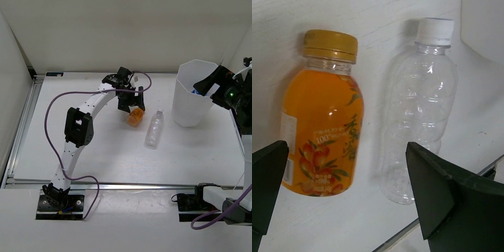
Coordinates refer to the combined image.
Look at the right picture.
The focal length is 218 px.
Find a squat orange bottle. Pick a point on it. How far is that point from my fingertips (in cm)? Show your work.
Where the fingertips would meet: pixel (345, 146), depth ~ 14.9 cm
Squat orange bottle: pixel (323, 136), depth ~ 14.5 cm
Ahead = object depth - fingertip depth = 14.5 - 14.9 = -0.4 cm
Right of the fingertips ~ -1.5 cm
Down from the fingertips ~ -0.7 cm
Total distance = sqrt(ahead**2 + right**2 + down**2) = sqrt((-0.4)**2 + (-1.5)**2 + (-0.7)**2) = 1.7 cm
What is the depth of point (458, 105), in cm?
32.9
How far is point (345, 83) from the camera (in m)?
0.151
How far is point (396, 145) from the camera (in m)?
0.254
